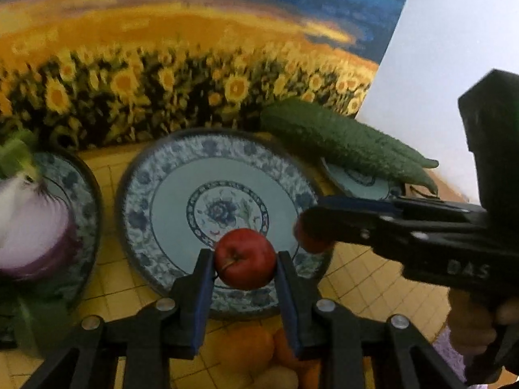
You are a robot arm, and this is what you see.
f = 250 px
For a two-finger grasp, how wide is the bright red apple, in m? Format: JSON

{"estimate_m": 0.029}

Work out whether the bright red apple or the yellow grid board is the more distant one. Format: JSON

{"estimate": "yellow grid board"}

Tell me the distance between the bright red apple at (244, 259) and the sunflower painting at (154, 39). (in m) Format: JSON

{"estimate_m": 0.180}

Tell me the distance from the camera to the big blue-patterned plate. (in m) Format: JSON

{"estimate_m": 0.188}

Depth check: which is nearer the camera, the sunflower painting or the red onion? Format: JSON

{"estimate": "red onion"}

